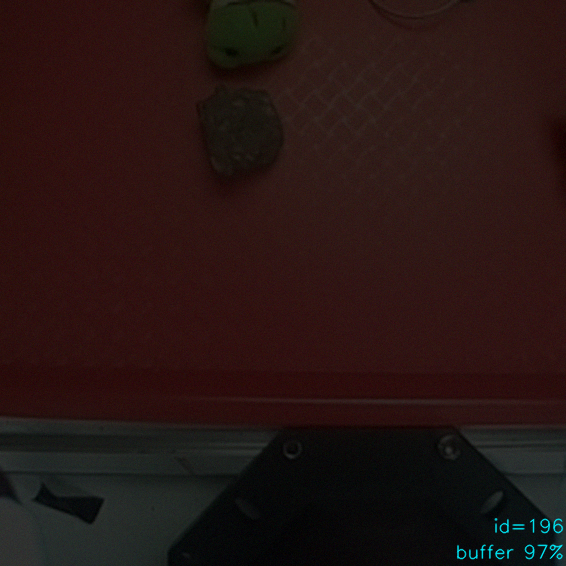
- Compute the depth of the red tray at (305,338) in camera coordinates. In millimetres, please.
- about 283 mm
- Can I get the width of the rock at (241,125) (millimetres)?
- about 31 mm
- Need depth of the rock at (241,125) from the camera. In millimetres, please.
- about 261 mm
